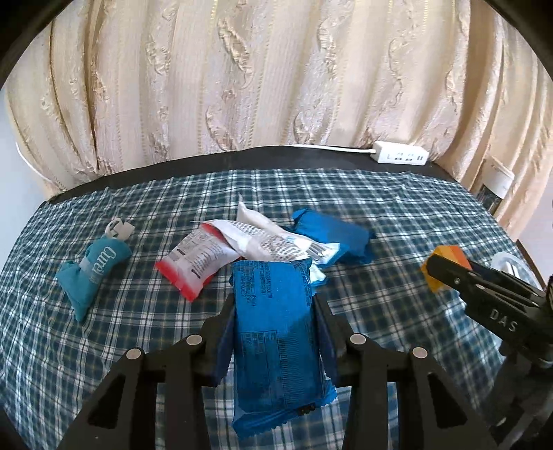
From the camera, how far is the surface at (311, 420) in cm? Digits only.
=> 11.3
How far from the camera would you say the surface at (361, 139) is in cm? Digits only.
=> 41.3
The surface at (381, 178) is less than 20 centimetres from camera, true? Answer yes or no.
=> No
